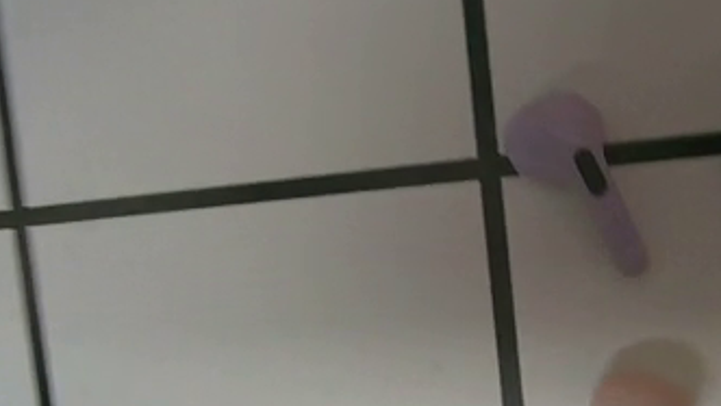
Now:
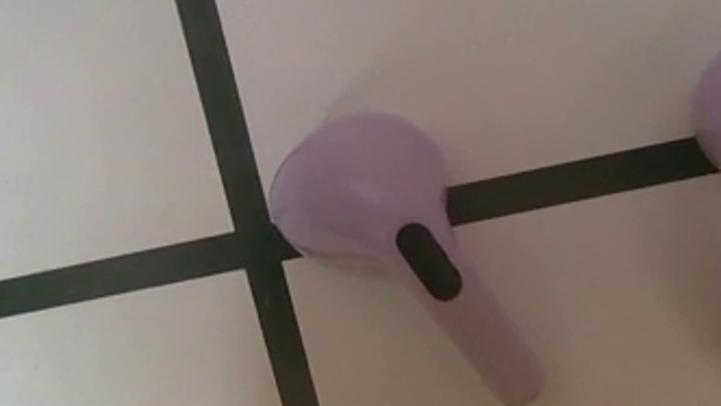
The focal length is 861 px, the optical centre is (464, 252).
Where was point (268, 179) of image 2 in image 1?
[501, 126]
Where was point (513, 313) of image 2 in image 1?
[633, 222]
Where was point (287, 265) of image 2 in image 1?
[504, 180]
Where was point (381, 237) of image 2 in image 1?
[566, 158]
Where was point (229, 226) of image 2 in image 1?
[473, 154]
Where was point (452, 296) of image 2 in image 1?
[604, 195]
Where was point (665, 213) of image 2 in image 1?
out of view
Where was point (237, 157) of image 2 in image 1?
[485, 114]
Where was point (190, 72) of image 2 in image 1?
[466, 64]
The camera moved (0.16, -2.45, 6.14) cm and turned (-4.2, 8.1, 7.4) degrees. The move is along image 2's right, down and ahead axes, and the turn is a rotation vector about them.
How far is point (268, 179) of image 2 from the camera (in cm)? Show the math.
In image 1: (501, 126)
Lens distortion: small
Corrected for the turn = (501, 126) rotated by (4.2, -8.1, -7.4) degrees = (358, 64)
Parallax in y = 64 - 179 = -115 px
Pixels from centre = 64 - 252 = -188 px
Depth = (focal length * move down - pixels from centre * move ahead) / parallax = (861 * (-2.45) - (-188) * 6.14) / (-115) = (-2109.45 - (-1154.32)) / (-115) = -955.13 / (-115) = 8.3 cm
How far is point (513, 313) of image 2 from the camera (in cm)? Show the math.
In image 1: (633, 222)
Lens distortion: small
Corrected for the turn = (633, 222) rotated by (4.2, -8.1, -7.4) degrees = (501, 146)
Parallax in y = 146 - 313 = -167 px
Pixels from centre = 146 - 252 = -106 px
Depth = (focal length * move down - pixels from centre * move ahead) / parallax = (861 * (-2.45) - (-106) * 6.14) / (-167) = (-2109.45 - (-650.84)) / (-167) = -1458.61 / (-167) = 8.7 cm
